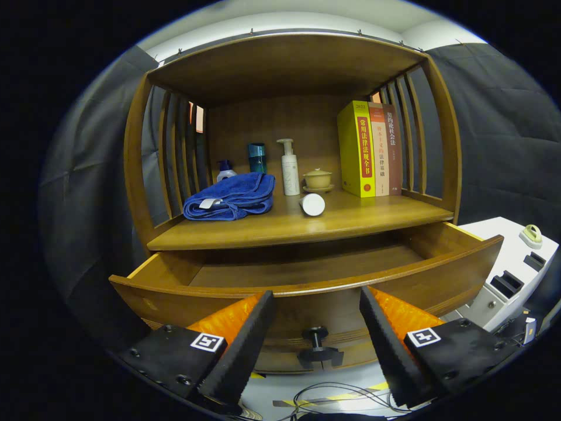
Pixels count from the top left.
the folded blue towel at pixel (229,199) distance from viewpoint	37.7 cm.
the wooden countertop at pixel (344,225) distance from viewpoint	27.4 cm.
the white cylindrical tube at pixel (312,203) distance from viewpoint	33.2 cm.
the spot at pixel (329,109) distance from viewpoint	54.4 cm.
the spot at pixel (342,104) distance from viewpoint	53.2 cm.
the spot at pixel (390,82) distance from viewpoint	33.5 cm.
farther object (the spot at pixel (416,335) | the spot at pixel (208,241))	The spot at pixel (208,241).
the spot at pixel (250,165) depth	56.9 cm.
